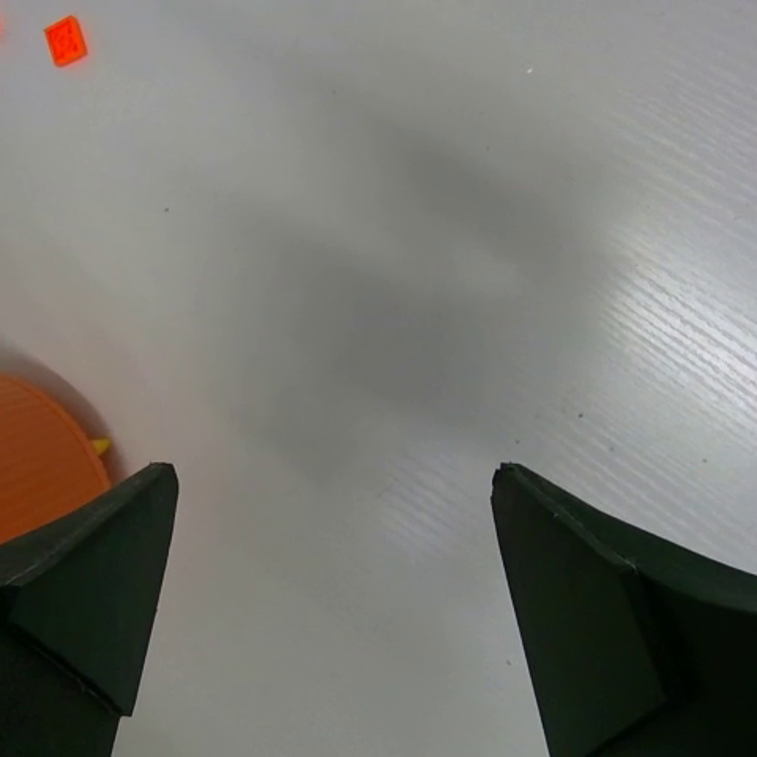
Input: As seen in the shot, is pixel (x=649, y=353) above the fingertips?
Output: Yes.
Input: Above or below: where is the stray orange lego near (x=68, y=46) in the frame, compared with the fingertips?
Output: Above.
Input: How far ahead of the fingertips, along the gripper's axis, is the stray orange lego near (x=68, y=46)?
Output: 0.214 meters.
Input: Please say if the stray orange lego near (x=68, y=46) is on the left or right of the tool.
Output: Left.
